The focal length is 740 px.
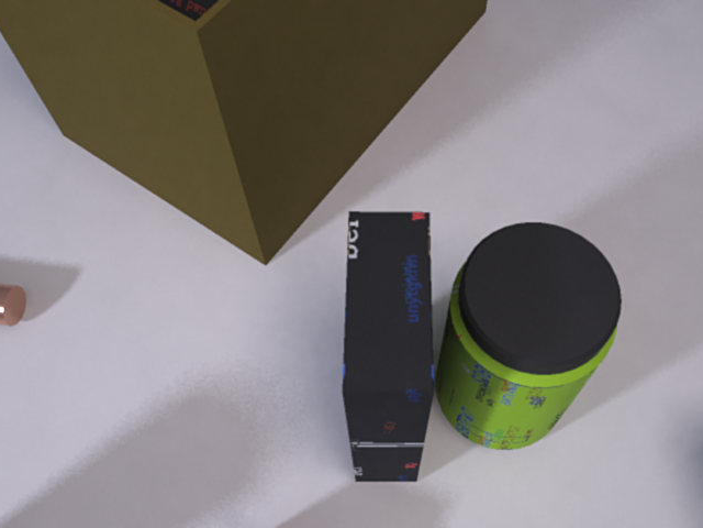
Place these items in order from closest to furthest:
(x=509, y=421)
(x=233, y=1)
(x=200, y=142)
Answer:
1. (x=233, y=1)
2. (x=509, y=421)
3. (x=200, y=142)

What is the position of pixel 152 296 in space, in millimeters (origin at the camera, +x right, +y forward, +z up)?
(-136, 517, -22)

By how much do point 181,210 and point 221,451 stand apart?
0.18m

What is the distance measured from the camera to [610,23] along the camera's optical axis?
2.044ft

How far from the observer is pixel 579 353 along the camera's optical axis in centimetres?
33.2

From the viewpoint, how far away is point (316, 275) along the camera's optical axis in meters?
0.52

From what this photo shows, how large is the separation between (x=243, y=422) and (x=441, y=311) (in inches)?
5.86

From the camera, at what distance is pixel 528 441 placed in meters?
0.44

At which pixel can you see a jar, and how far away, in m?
(524, 332), 0.338 m

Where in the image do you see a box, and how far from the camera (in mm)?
(388, 343), 309 mm

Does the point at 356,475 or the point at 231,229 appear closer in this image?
the point at 356,475

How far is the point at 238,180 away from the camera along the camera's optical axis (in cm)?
43.4

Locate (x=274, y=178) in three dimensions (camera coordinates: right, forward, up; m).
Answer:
(-0.048, 0.466, 0.053)

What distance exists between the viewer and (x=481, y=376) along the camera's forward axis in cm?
36.3

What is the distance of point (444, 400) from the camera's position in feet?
1.47

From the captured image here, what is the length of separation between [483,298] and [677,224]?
0.837 ft

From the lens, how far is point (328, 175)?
0.54 meters

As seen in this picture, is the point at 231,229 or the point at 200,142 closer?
the point at 200,142

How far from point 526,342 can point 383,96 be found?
0.876 ft
